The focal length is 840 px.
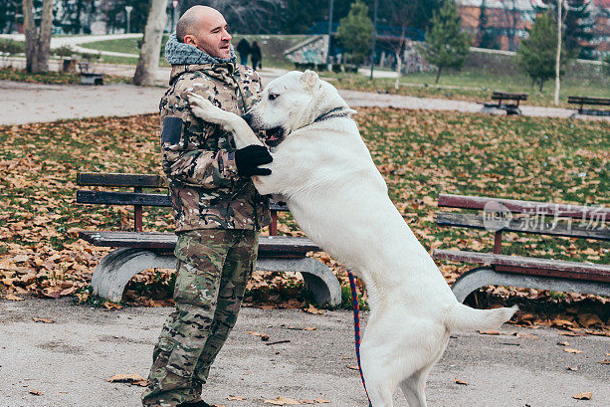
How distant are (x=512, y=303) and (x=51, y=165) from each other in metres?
7.84

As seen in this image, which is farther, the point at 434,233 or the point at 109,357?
the point at 434,233

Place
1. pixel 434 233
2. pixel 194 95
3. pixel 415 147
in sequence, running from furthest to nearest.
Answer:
pixel 415 147
pixel 434 233
pixel 194 95

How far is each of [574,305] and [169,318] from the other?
471cm

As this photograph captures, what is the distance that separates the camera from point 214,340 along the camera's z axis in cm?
433

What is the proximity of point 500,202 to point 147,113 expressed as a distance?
13.8m

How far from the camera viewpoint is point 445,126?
861 inches

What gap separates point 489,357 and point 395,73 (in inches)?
2255

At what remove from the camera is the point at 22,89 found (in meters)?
23.9

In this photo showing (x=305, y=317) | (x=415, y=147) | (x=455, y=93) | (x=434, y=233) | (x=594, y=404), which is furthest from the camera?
(x=455, y=93)

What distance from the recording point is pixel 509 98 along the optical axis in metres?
30.4

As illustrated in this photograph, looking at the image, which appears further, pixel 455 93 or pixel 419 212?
pixel 455 93

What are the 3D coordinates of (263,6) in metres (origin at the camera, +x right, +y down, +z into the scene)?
(-3.56, -16.77, 72.01)

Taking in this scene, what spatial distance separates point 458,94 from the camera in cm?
4161

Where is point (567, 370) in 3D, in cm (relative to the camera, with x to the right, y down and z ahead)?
(181, 115, 580)

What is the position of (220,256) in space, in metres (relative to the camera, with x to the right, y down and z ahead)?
(-0.41, 0.25, 4.05)

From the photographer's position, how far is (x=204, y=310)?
4028mm

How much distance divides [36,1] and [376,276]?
7559 cm

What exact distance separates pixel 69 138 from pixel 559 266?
10731 mm

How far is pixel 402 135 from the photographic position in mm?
19117

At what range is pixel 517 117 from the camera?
26.9 metres

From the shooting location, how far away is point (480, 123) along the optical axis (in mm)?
23423

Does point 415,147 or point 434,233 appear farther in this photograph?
point 415,147
